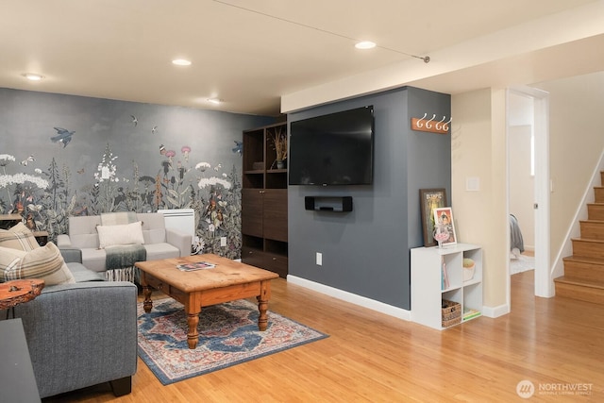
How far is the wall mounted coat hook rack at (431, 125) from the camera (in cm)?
380.3
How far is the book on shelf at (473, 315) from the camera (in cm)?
374.8
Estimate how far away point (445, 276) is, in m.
3.526
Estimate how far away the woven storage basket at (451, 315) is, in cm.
351.8
